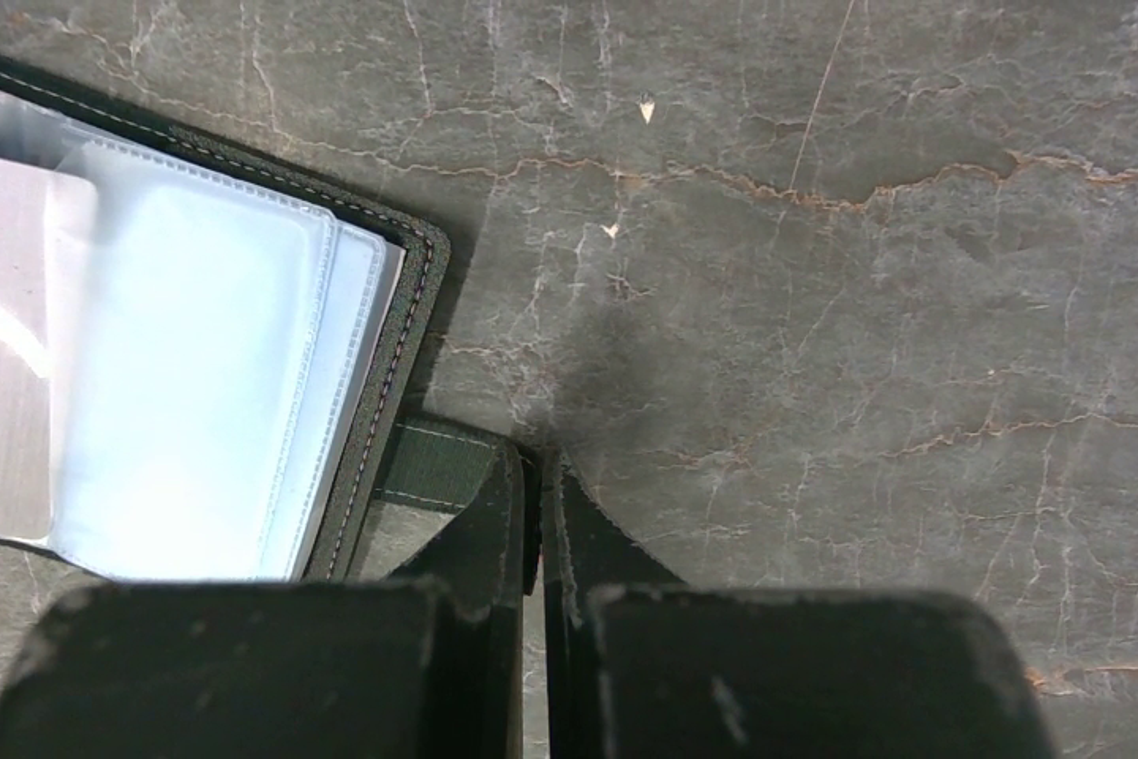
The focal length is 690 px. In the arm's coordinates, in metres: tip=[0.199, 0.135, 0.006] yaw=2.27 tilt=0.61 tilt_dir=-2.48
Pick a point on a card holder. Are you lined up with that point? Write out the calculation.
Card holder: pixel (321, 478)
Spot straight below the gripper: (535, 450)
Error right in the image ≈ -0.046 m
Error up in the image ≈ -0.002 m
Image right, in the arm's axes = (cos(yaw), sin(yaw)) = (cos(2.27), sin(2.27)) = (-0.644, 0.765)
Image up, in the arm's axes = (-sin(yaw), cos(yaw)) = (-0.765, -0.644)
Move = error right × image right + error up × image up = -0.046 × (-0.644, 0.765) + (-0.002) × (-0.765, -0.644) = (0.031, -0.034) m
Target = tip + move = (0.199, 0.135) + (0.031, -0.034) = (0.230, 0.101) m
Distance to move = √(0.031² + (-0.034)²) = 0.046 m
Lined up (within 0.02 m)? 0.046 ≥ 0.02, so no
